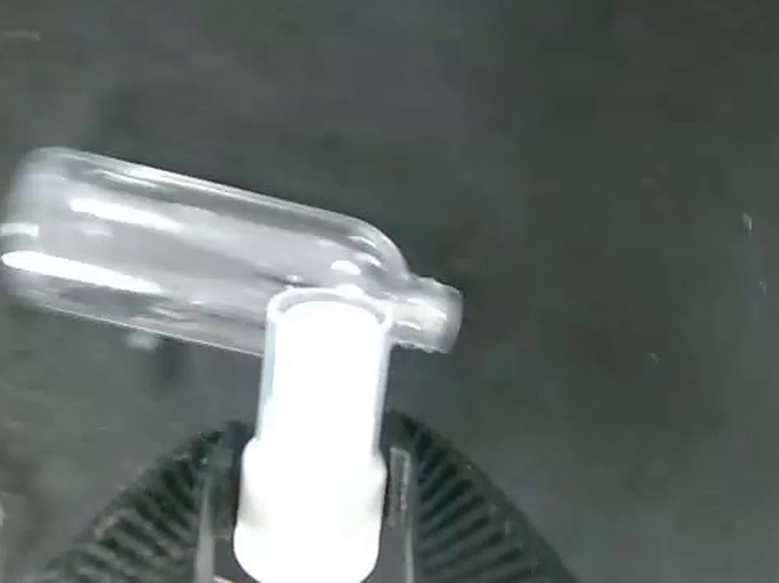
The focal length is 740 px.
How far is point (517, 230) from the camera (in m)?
0.212
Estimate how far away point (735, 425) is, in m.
0.237
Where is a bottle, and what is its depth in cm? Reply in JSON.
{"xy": [132, 246], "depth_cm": 19.7}
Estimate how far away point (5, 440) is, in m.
0.243
